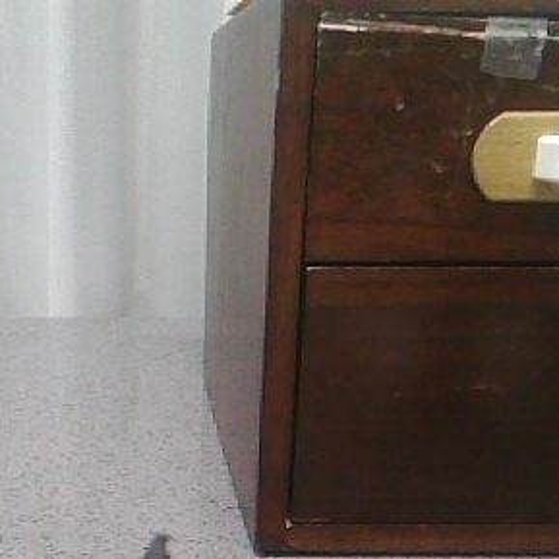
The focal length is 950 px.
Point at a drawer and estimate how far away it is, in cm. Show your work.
Pixel: (472, 395)
Opposite edges: (523, 267), (523, 523)
Apparent size = 523 - 267 = 256 px
Physical size: about 10.0 cm
Depth = focal length * physical size / apparent size = 950 * 10.0 / 256 = 37.1 cm
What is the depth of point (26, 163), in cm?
76.4
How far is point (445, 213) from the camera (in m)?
0.33
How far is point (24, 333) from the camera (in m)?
0.75
